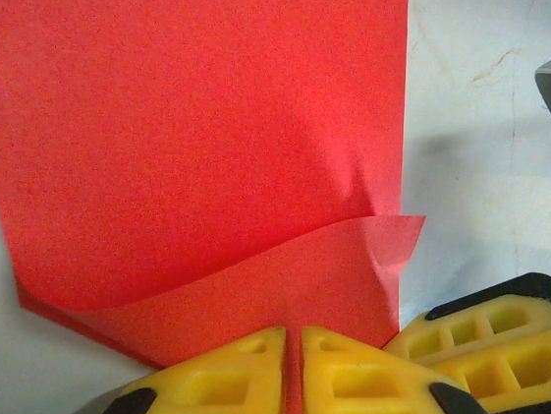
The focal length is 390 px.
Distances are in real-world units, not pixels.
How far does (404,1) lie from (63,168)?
0.337 feet

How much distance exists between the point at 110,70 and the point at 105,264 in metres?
0.034

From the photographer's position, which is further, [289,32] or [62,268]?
[289,32]

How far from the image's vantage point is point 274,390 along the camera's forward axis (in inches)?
2.55

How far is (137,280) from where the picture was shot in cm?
7.4

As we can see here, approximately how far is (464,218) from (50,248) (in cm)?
14.0

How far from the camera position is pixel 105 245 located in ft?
0.228

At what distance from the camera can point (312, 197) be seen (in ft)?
0.322

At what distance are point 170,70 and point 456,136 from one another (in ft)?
0.355

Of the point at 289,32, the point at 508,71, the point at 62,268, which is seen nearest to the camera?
the point at 62,268

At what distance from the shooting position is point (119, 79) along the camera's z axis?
67mm

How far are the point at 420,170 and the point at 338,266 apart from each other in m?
0.048

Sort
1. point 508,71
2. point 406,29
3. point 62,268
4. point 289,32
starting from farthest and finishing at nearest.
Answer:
point 508,71 > point 406,29 > point 289,32 > point 62,268

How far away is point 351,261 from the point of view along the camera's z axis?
0.350 feet

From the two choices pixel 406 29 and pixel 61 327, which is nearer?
pixel 61 327

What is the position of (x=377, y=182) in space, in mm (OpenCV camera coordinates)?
(30, -7, 114)

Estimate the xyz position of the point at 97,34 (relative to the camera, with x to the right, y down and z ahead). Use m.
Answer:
(-0.030, -0.029, 0.064)

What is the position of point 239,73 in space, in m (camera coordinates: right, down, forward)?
(-0.008, -0.028, 0.081)

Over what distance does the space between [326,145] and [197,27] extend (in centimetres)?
4.2

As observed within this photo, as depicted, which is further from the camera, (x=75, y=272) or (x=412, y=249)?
(x=412, y=249)

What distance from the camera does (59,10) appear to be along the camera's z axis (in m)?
0.061

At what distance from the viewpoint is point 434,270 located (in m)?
0.141

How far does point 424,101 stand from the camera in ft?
0.407
